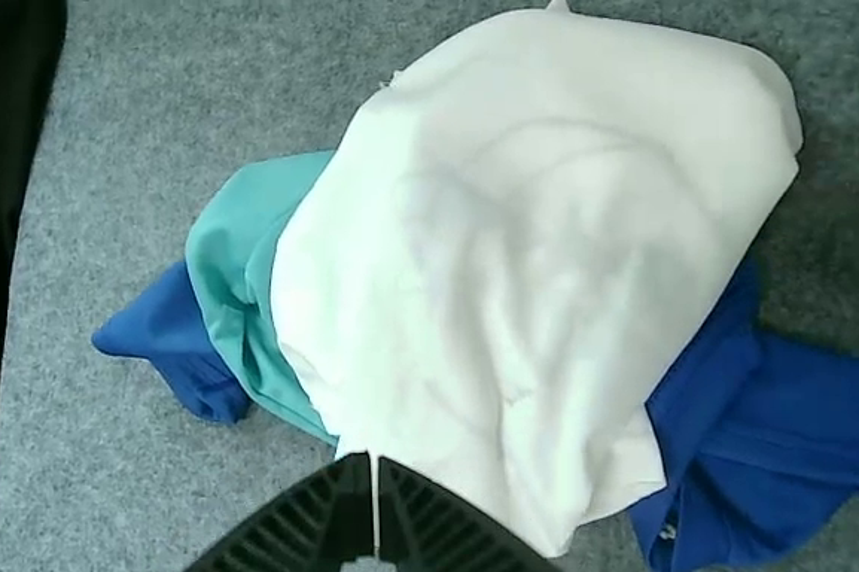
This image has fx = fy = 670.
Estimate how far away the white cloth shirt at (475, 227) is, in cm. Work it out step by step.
Actual span ≈ 15.8 cm
Opposite edges: (330, 166), (700, 323)
Span in the image = √((700 - 330)² + (323 - 166)²) = 402 px
Distance = focal length · actual span / span in the image = 670 · 15.8 / 402 = 26.3 cm
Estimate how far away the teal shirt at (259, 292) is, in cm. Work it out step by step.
Actual span ≈ 11.7 cm
Opposite edges: (258, 163), (260, 406)
Span in the image = √((260 - 258)² + (406 - 163)²) = 243 px
Distance = focal length · actual span / span in the image = 670 · 11.7 / 243 = 32.3 cm
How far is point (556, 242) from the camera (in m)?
0.247
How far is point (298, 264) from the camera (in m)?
0.275
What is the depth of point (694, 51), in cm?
24.2
